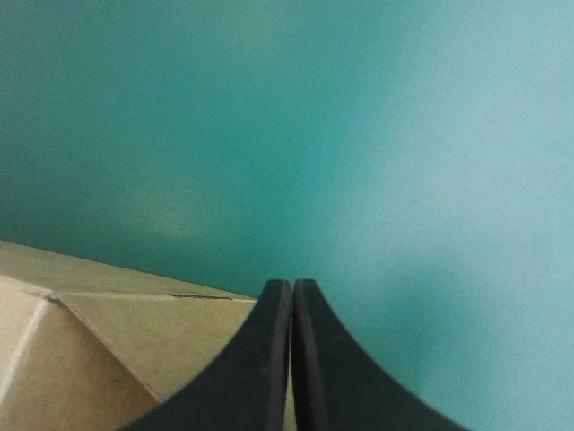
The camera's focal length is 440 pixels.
wrist camera: gripper needs up or down to point at the box at (108, 332)?
A. down B. up
Answer:
A
In the direction the gripper is pointing, how far off is the teal-green cover at (360, 135)?
A. 18 cm B. 32 cm
Answer:
A
Left or right: where is the box at (108, 332) relative to the jaws?
A. left B. right
Answer:
A
alignment move for the teal-green cover at (360, 135)?
A. left 5 cm, up 1 cm B. right 5 cm, up 1 cm
Answer:
B
